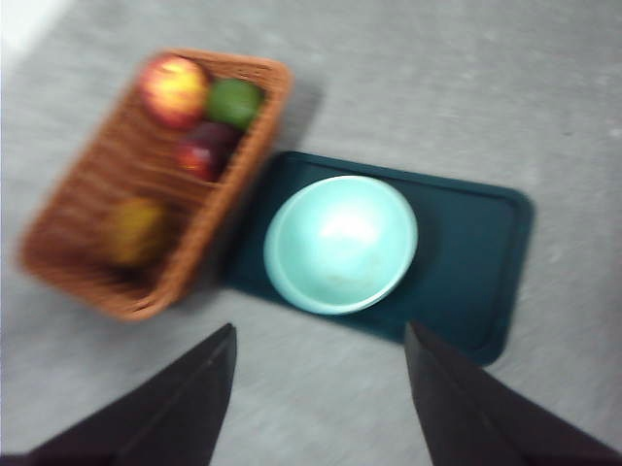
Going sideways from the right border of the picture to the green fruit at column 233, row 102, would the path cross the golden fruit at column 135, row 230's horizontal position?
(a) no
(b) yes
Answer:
a
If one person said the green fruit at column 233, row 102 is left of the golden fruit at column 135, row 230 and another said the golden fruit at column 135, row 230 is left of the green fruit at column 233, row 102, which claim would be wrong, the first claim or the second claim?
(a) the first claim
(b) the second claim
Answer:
a
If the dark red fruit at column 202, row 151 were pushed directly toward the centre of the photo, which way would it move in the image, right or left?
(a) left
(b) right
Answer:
b
